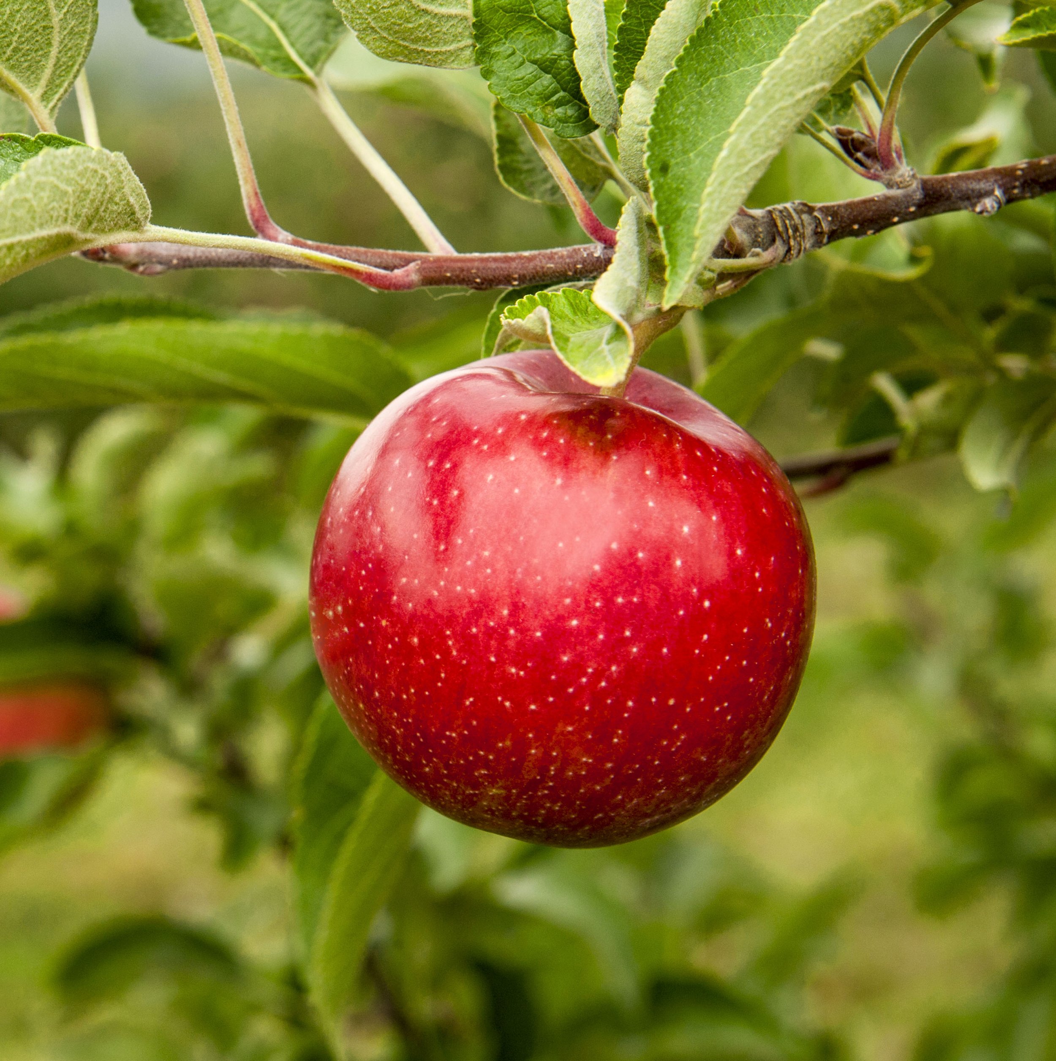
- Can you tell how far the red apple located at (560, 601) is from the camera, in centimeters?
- about 26.1 centimeters
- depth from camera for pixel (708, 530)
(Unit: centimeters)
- about 26.5 centimeters
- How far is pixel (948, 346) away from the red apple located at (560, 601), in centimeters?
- about 14.7 centimeters
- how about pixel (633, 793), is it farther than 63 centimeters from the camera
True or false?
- false
